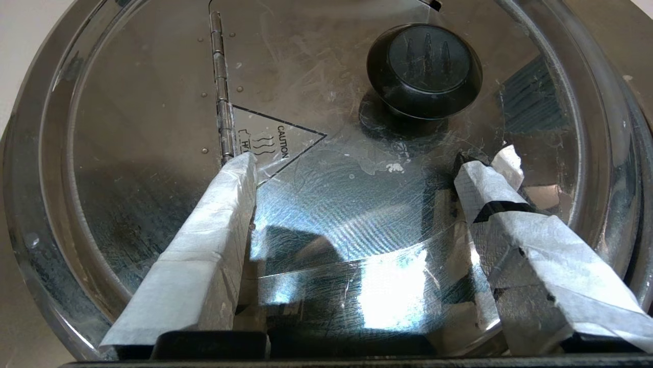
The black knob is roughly 3.1 cm across.
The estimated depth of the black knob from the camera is 8.5 cm.
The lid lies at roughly 9.5 cm from the camera.
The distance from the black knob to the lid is 4.4 cm.
